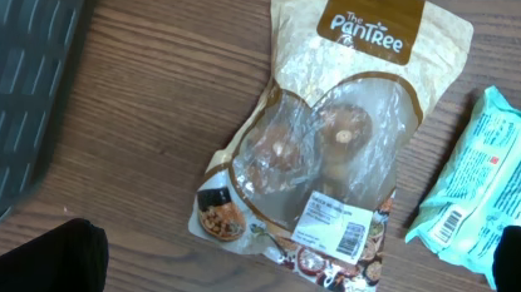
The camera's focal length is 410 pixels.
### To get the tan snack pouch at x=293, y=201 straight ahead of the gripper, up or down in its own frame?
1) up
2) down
2) down

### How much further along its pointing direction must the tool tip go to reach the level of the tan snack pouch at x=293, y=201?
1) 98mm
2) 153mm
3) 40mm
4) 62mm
2) 153mm

